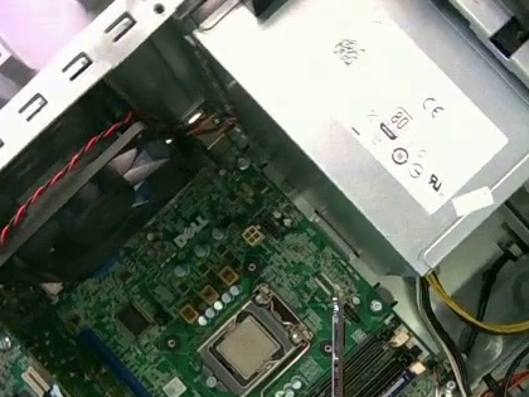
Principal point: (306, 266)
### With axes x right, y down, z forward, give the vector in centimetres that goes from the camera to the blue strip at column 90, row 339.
-14.3, 4.8, 32.8

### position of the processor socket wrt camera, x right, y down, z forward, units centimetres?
-2.9, 4.7, 33.2

